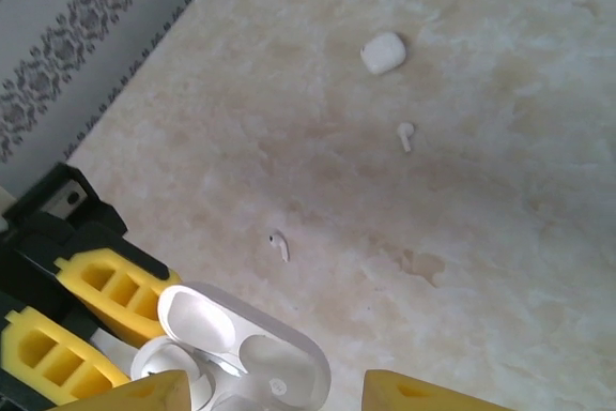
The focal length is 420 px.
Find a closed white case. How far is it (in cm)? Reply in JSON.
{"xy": [381, 51], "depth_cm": 46.6}
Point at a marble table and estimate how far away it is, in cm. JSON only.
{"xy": [466, 216], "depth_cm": 38.9}
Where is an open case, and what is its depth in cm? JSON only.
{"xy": [253, 361], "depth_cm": 13.0}
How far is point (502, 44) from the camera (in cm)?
43.6
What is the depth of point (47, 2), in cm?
57.7
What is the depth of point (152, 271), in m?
0.16
